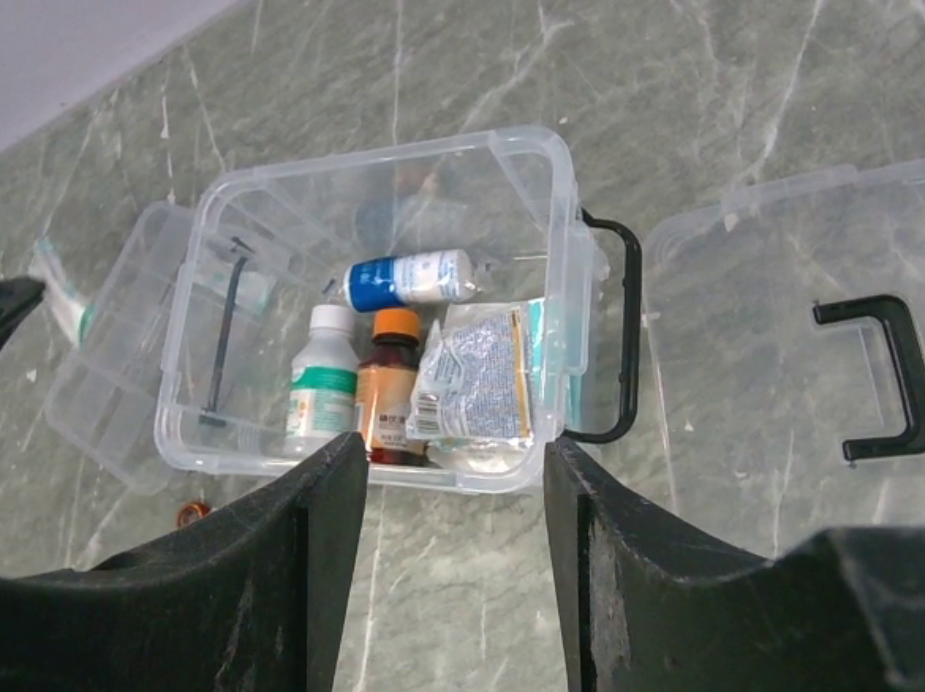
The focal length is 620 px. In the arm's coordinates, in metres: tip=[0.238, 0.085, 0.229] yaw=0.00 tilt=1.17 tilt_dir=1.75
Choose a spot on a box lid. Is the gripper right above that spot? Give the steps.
Box lid: pixel (808, 316)
Going straight down, the gripper lands at: (627, 497)
Gap right in the picture ≈ 0.102 m
Gap up in the picture ≈ 0.093 m
Picture right, in the arm's axes = (cos(yaw), sin(yaw)) = (cos(0.00), sin(0.00)) = (1.000, 0.000)
Picture up, in the arm's axes = (-sin(yaw), cos(yaw)) = (0.000, 1.000)
Move = gap right · picture right + gap up · picture up = 0.102 · (1.000, 0.000) + 0.093 · (0.000, 1.000) = (0.102, 0.093) m
Goal = tip + move = (0.238, 0.085) + (0.102, 0.093) = (0.340, 0.178) m
Distance to move = √(0.102² + 0.093²) = 0.138 m
Lined up (within 0.02 m)? 0.138 ≥ 0.02, so no
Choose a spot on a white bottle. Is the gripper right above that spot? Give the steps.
White bottle: pixel (324, 370)
Going straight down, the gripper lands at: (627, 497)
Gap right in the picture ≈ -0.173 m
Gap up in the picture ≈ 0.079 m
Picture right, in the arm's axes = (cos(yaw), sin(yaw)) = (cos(0.00), sin(0.00)) = (1.000, 0.000)
Picture up, in the arm's axes = (-sin(yaw), cos(yaw)) = (0.000, 1.000)
Move = gap right · picture right + gap up · picture up = -0.173 · (1.000, 0.000) + 0.079 · (0.000, 1.000) = (-0.173, 0.079) m
Goal = tip + move = (0.238, 0.085) + (-0.173, 0.079) = (0.065, 0.164) m
Distance to move = √((-0.173)² + 0.079²) = 0.190 m
Lined up (within 0.02 m)? 0.190 ≥ 0.02, so no
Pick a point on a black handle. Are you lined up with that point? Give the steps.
Black handle: pixel (921, 433)
Going straight down, the gripper lands at: (627, 497)
Gap right in the picture ≈ 0.138 m
Gap up in the picture ≈ 0.024 m
Picture right, in the arm's axes = (cos(yaw), sin(yaw)) = (cos(0.00), sin(0.00)) = (1.000, 0.000)
Picture up, in the arm's axes = (-sin(yaw), cos(yaw)) = (0.000, 1.000)
Move = gap right · picture right + gap up · picture up = 0.138 · (1.000, 0.000) + 0.024 · (0.000, 1.000) = (0.138, 0.024) m
Goal = tip + move = (0.238, 0.085) + (0.138, 0.024) = (0.376, 0.109) m
Distance to move = √(0.138² + 0.024²) = 0.140 m
Lined up (within 0.02 m)? 0.140 ≥ 0.02, so no
